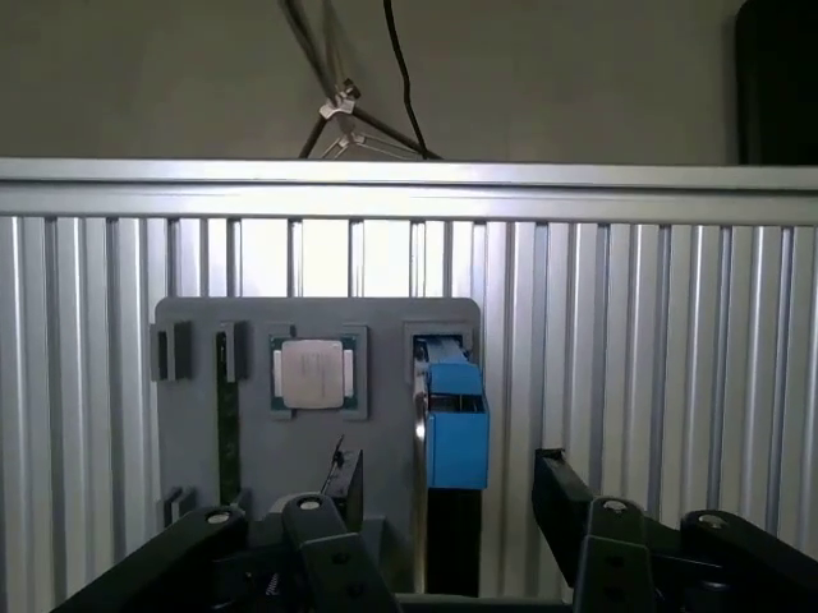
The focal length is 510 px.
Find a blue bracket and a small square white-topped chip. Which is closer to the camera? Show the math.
Blue bracket: at (458, 408), depth ≈ 17.8 cm
Small square white-topped chip: at (311, 382), depth ≈ 30.8 cm
Compare the depths: 17.8 < 30.8
Closer: blue bracket
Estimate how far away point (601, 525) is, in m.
0.101
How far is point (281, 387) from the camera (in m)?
0.310
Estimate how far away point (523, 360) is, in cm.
32.9
